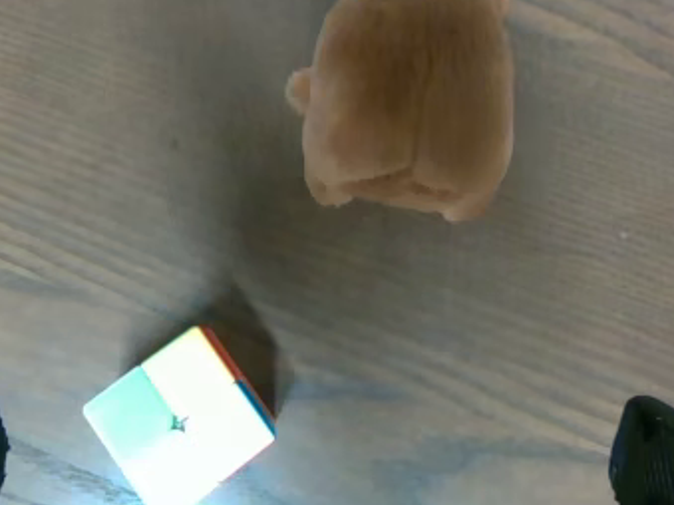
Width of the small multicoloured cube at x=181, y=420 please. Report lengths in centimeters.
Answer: 5.0 cm
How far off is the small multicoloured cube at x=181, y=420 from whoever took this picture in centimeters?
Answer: 22.5 cm
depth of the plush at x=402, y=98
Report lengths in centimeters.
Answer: 23.1 cm
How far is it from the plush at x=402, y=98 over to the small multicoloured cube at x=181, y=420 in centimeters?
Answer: 13.8 cm
